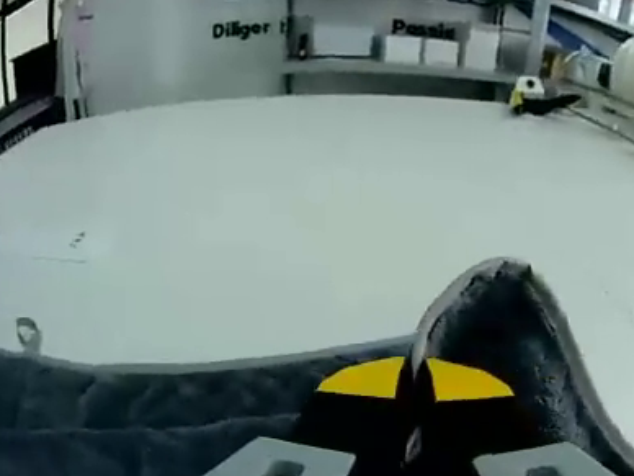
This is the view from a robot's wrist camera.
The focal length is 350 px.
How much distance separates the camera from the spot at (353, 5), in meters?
The camera is 1.970 meters from the spot at (353, 5).

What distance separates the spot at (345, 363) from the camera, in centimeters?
Approximately 19.3 centimeters.

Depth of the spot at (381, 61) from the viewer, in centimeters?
Approximately 179.3 centimeters.

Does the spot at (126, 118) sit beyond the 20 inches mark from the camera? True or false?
True.

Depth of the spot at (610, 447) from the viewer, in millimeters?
It's 100 millimeters away.

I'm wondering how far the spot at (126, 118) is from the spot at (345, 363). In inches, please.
Looks like 32.2 inches.

